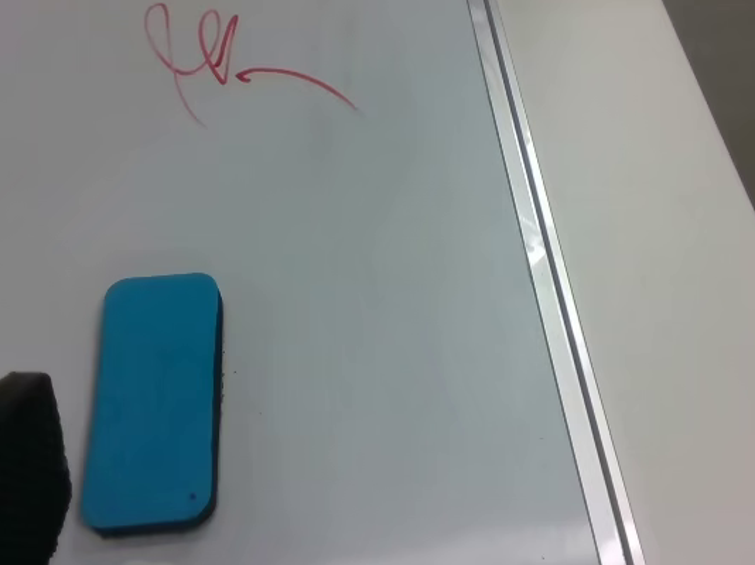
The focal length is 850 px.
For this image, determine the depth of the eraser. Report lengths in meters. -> 0.388
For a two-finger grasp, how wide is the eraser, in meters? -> 0.056
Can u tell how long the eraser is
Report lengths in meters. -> 0.126
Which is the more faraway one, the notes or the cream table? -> notes
